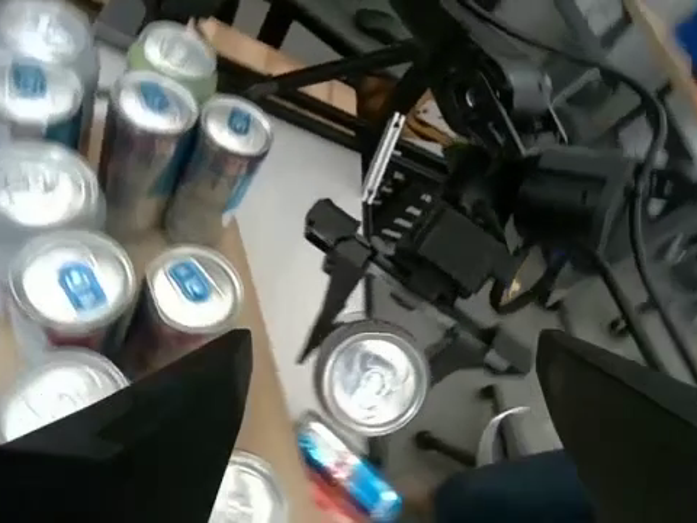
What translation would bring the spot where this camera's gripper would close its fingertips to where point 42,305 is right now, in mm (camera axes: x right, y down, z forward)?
(-147, 0, 99)

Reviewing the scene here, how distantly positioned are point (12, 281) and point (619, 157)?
1.103ft

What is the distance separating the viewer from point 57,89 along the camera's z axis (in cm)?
26.6

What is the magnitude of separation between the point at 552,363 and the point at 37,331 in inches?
8.65

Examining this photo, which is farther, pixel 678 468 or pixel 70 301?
pixel 70 301

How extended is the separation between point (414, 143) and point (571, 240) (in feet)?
2.129

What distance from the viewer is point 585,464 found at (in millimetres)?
87

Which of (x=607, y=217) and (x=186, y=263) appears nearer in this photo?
(x=186, y=263)

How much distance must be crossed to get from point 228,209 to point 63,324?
0.176 metres

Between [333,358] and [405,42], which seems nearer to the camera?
[333,358]

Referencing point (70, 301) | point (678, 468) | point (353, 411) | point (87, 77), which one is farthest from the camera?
point (87, 77)

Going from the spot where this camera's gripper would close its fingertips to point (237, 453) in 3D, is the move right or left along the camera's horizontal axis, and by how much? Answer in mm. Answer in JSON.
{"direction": "left", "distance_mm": 65}

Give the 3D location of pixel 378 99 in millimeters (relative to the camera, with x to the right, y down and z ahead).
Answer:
(57, -312, 908)

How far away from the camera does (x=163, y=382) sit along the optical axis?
0.076m

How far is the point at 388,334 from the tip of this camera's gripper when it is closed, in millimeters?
146

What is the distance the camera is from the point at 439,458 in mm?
1598

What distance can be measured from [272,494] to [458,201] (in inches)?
8.62

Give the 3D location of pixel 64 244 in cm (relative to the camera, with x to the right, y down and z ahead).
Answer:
(-13.7, -0.8, 22.6)

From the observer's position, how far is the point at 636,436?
7.4 centimetres

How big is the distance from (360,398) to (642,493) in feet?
0.602

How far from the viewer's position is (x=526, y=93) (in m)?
0.319

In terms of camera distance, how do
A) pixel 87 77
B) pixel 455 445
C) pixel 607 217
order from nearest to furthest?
pixel 607 217, pixel 87 77, pixel 455 445

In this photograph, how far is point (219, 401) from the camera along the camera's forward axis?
0.087m

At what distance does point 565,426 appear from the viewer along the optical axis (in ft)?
0.307

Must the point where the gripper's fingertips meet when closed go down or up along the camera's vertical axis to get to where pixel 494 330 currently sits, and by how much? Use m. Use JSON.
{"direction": "down", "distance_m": 0.026}

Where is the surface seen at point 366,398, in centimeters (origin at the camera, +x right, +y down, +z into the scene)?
(1.0, 7.3, 24.8)

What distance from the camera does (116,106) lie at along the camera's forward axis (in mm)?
283
